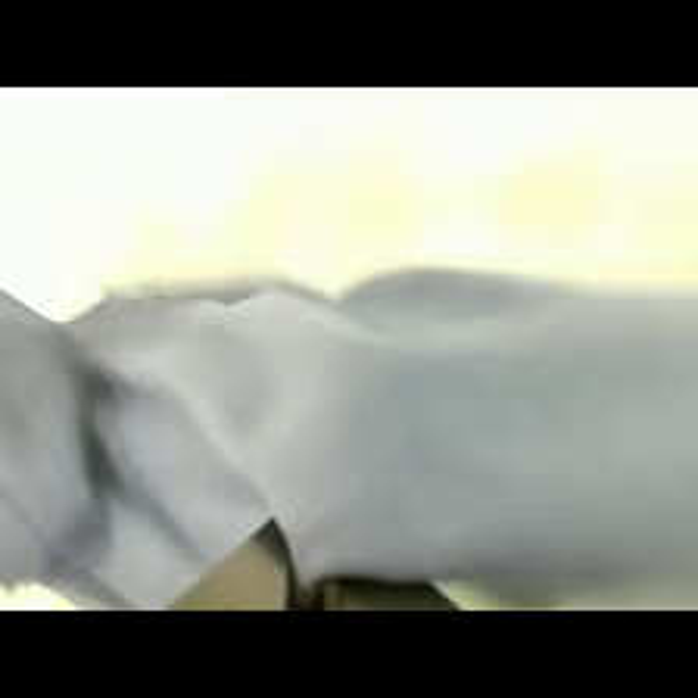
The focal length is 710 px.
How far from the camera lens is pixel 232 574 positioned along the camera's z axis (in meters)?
0.147
